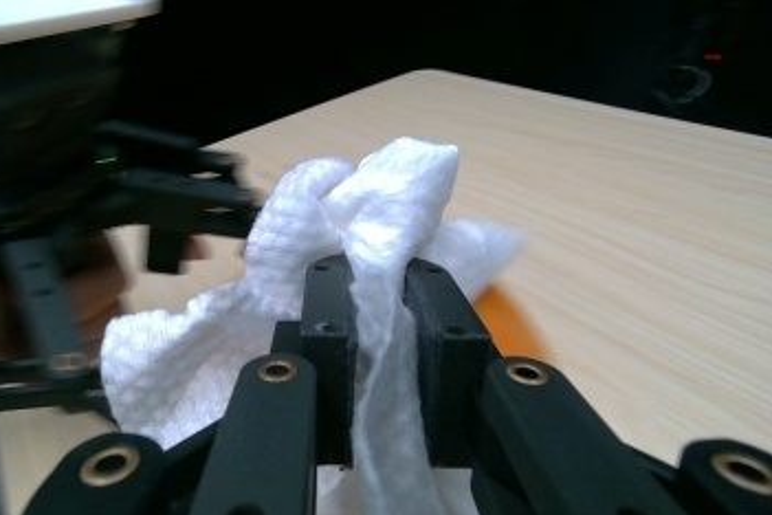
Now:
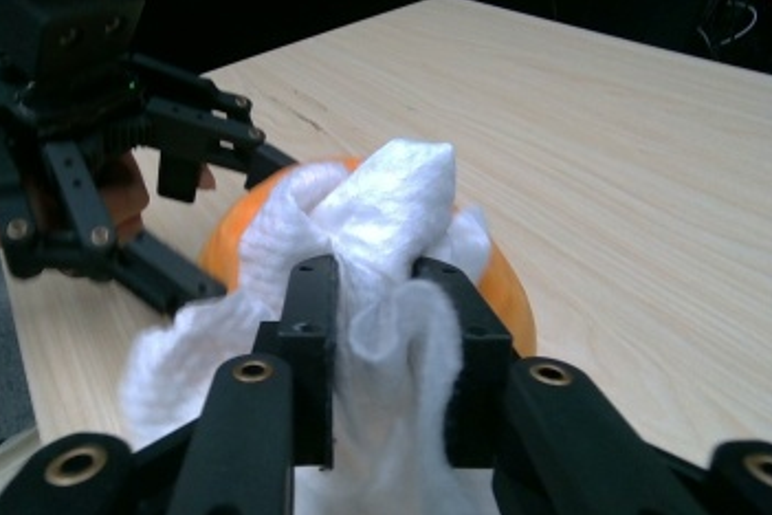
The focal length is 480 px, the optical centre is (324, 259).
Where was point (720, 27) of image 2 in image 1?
[674, 88]
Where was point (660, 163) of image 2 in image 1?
[661, 225]
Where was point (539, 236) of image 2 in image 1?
[552, 306]
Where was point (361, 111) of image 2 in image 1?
hidden
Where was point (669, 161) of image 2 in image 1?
[670, 222]
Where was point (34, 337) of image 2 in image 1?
[12, 446]
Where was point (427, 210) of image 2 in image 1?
moved
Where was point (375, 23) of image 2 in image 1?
[359, 96]
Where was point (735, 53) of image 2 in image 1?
[694, 111]
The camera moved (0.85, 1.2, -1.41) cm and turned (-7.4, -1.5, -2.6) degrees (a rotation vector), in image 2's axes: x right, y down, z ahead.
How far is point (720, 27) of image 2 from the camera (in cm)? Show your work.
Same point in image 1: (674, 88)
Lens distortion: small
Corrected for the turn = (674, 88) rotated by (7.4, 1.5, 2.6) degrees = (724, 28)
Shift in x = 724 - 720 = 4 px, too small to triangulate
Depth ≈ 143.8 cm
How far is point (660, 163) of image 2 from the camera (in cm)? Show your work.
Same point in image 1: (661, 225)
Lens distortion: small
Corrected for the turn = (661, 225) rotated by (7.4, 1.5, 2.6) degrees = (688, 177)
Shift in x = 688 - 660 = 28 px
Pixels from centre = 688 - 324 = 364 px
Depth = (focal length × move right - pixels from centre × move ahead) / shift = (480 × 0.85 - 364 × (-1.41)) / 28 = (408 - (-513.24)) / 28 = 921.24 / 28 = 32.9 cm
